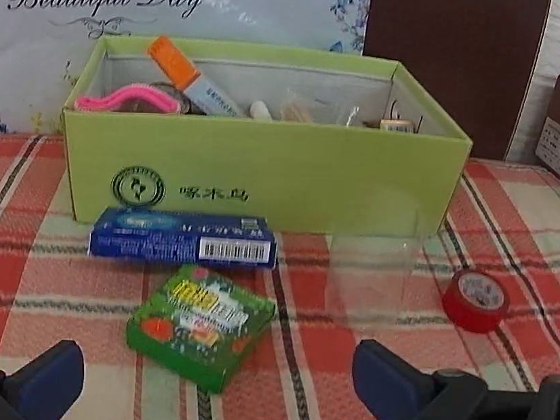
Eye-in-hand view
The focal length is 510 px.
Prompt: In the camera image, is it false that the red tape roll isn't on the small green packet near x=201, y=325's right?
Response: Yes

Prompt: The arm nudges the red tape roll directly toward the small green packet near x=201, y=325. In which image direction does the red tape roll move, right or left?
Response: Left

